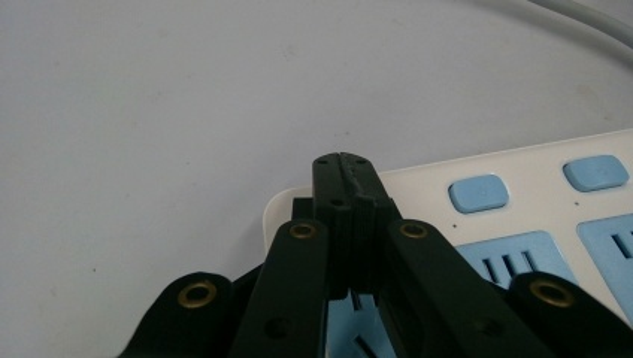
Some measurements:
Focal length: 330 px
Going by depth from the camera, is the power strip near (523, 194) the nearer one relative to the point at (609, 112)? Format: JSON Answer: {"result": true}
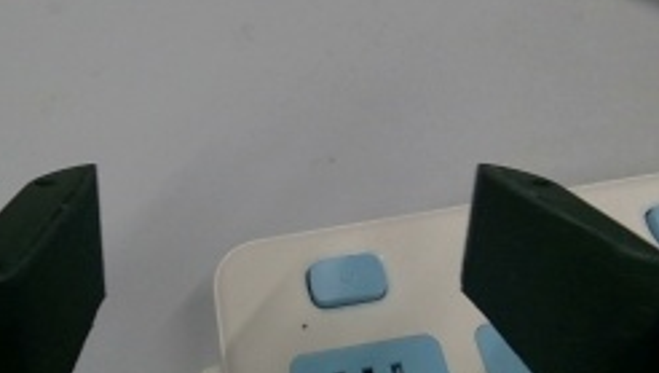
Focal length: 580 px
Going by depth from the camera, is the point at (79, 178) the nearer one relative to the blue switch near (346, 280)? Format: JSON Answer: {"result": true}
